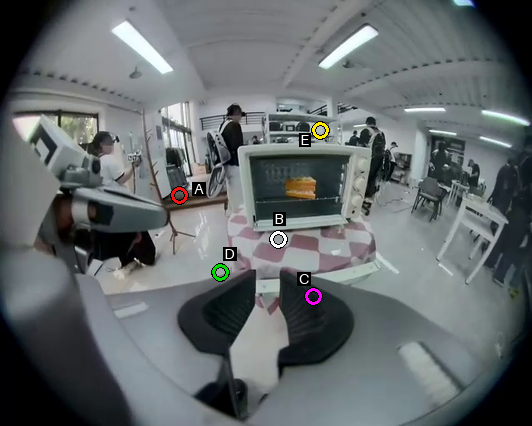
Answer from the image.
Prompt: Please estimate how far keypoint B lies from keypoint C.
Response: 340mm

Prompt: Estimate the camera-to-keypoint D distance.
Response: 1107mm

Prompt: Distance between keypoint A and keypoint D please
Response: 2777mm

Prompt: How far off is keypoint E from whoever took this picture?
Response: 3456mm

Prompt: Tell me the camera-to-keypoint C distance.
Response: 50mm

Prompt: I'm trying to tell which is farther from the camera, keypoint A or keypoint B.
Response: keypoint A

